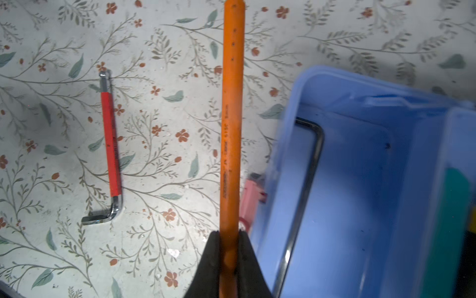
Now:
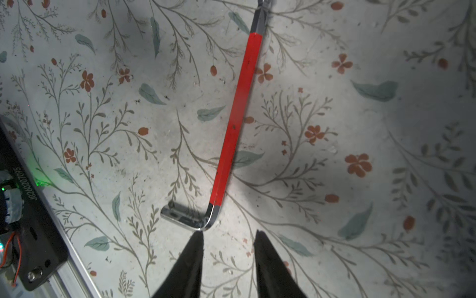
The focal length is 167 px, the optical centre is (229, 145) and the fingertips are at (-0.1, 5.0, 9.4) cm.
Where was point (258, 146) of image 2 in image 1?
[130, 150]
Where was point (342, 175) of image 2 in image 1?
[178, 144]
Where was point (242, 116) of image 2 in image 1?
[113, 138]
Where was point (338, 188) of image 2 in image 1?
[179, 152]
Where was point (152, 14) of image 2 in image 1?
[39, 101]
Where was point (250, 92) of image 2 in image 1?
[114, 122]
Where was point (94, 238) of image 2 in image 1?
[39, 276]
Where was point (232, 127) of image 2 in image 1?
[108, 146]
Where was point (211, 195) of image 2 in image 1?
[111, 192]
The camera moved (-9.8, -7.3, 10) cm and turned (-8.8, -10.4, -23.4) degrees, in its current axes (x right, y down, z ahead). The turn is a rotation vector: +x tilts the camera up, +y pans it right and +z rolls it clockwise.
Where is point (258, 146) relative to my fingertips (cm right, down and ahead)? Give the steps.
Same point in image 1: (130, 150)
Lens distortion: small
Corrected for the turn = (130, 150) rotated by (8.8, 10.4, 23.4) degrees = (176, 94)
Shift in x = 176 - 258 = -82 px
Pixels from centre = 176 - 229 = -53 px
Depth = (focal length * move right - pixels from centre * move ahead) / shift = (167 * (-9.8) - (-53) * 10) / (-82) = (-1636.6 - (-530)) / (-82) = -1106.6 / (-82) = 13.5 cm
Right of the camera = (x - centre x) * depth / focal length = (258 - 229) * 13.5 / 167 = 2.3 cm
Down from the camera = (y - centre y) * depth / focal length = (146 - 145) * 13.5 / 167 = 0.1 cm
Offset = (right, down, depth) - fingertips = (2.3, 0.1, 13.5) - (-0.1, 5.0, 9.4) = (2.4, -4.9, 4.1) cm
Is that point where the fingertips would close? no
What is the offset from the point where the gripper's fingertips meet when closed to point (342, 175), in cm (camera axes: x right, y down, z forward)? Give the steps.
Same point in image 1: (178, 144)
Lens distortion: small
Corrected for the turn = (178, 144) rotated by (8.8, 10.4, 23.4) degrees = (218, 105)
Shift in x = 218 - 342 = -124 px
Pixels from centre = 218 - 229 = -11 px
Depth = (focal length * move right - pixels from centre * move ahead) / shift = (167 * (-9.8) - (-11) * 10) / (-124) = (-1636.6 - (-110)) / (-124) = -1526.6 / (-124) = 12.3 cm
Right of the camera = (x - centre x) * depth / focal length = (342 - 229) * 12.3 / 167 = 8.3 cm
Down from the camera = (y - centre y) * depth / focal length = (175 - 145) * 12.3 / 167 = 2.2 cm
Offset = (right, down, depth) - fingertips = (8.3, 2.2, 12.3) - (-0.1, 5.0, 9.4) = (8.4, -2.8, 2.9) cm
Is that point where the fingertips would close? no
